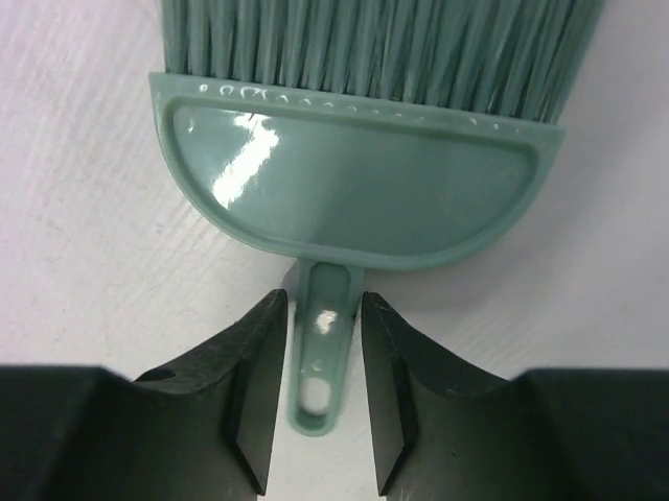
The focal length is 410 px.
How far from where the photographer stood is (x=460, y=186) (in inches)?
4.82

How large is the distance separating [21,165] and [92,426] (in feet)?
0.491

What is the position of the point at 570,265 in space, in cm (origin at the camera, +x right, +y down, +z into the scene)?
(7.9, 0.6, 13.6)

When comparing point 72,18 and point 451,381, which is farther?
point 72,18

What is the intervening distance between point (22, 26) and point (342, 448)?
190mm

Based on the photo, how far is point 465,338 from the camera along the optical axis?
15.0cm

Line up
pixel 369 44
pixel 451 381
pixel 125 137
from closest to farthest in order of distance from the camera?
pixel 451 381 < pixel 369 44 < pixel 125 137

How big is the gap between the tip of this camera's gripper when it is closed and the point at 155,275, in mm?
64

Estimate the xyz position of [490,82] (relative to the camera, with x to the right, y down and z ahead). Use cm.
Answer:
(4.4, -4.6, 11.3)

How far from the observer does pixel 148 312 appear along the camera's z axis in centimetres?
16.0

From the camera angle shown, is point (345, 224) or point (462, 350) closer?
point (345, 224)

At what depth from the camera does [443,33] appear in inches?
4.33

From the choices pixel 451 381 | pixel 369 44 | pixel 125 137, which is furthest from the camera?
pixel 125 137

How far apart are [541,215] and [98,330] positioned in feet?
0.562

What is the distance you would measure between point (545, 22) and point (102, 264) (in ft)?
0.537

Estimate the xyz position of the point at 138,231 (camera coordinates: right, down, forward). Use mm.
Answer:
(-70, -6, 147)

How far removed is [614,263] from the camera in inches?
5.28

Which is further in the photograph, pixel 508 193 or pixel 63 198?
pixel 63 198

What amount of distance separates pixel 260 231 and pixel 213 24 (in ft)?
0.203

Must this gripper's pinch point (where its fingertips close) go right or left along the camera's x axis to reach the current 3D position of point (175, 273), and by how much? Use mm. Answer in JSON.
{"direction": "left", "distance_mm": 55}

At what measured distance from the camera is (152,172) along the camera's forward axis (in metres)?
0.139

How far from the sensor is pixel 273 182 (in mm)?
128

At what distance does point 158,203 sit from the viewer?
142mm

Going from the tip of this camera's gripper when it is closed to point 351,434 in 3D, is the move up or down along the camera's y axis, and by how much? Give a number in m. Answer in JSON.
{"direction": "down", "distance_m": 0.059}

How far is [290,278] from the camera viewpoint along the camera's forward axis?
148 millimetres

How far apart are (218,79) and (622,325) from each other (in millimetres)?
156

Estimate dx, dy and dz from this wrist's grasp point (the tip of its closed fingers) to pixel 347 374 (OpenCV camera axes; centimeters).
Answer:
(0.9, 3.0, 1.2)
